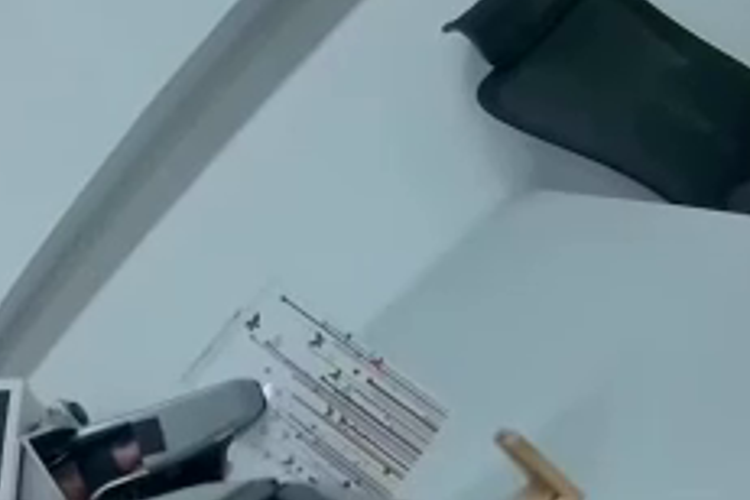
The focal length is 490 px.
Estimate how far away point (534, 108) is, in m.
0.787
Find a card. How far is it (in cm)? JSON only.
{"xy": [329, 375], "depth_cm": 28.8}
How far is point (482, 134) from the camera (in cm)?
102.9
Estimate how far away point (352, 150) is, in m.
1.095
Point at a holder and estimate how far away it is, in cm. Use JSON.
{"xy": [540, 478], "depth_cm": 25.9}
